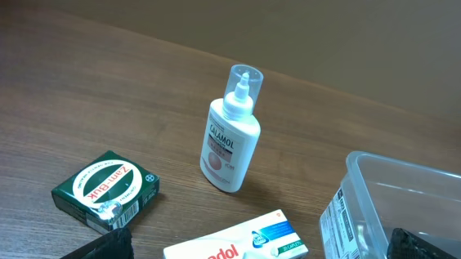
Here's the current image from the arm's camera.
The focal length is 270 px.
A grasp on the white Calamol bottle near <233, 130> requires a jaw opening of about 56 mm.
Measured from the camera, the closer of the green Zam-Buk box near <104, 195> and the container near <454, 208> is the green Zam-Buk box.
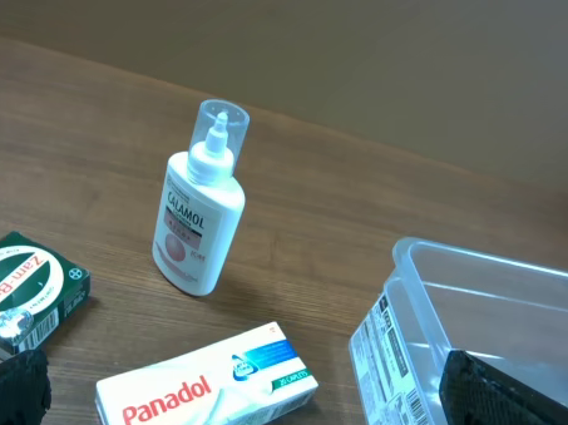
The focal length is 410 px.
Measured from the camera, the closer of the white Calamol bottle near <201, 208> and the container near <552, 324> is the white Calamol bottle.
